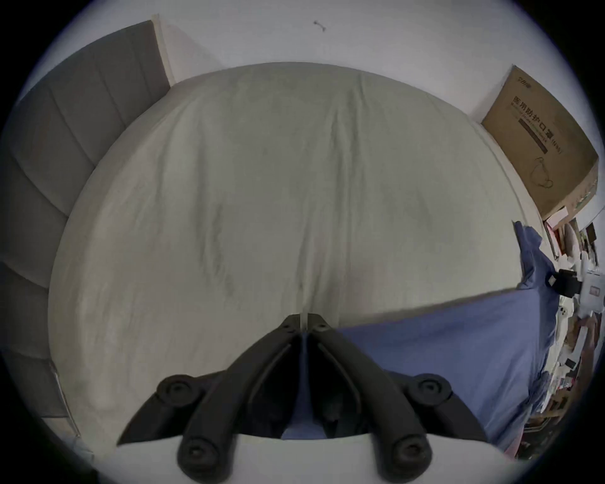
**Question:** Depth reading at pixel (323, 228) (cm)? Round it.
**Answer:** I'd say 15 cm.

**Question:** Tell me how far it is between pixel (200, 308) and pixel (329, 94). [cm] Round it.
**Answer:** It's about 40 cm.

**Question:** I need to know which of pixel (284, 122) and pixel (240, 218) is farther from the camera.
**Answer:** Pixel (284, 122) is further away.

**Question:** how far apart pixel (337, 97) and pixel (284, 122)
[cm] Round it.
**Answer:** Close to 15 cm.

**Question:** Of pixel (370, 302) and pixel (337, 97), which is a longer way from the camera?
**Answer:** Pixel (337, 97) is further away.

**Question:** What's the range from the camera to pixel (200, 308) (cm)? Round it.
**Answer:** 12 cm or so.

**Question:** What distance separates pixel (329, 94) from the camera (cm)? Round it.
**Answer:** Depth: 27 cm.

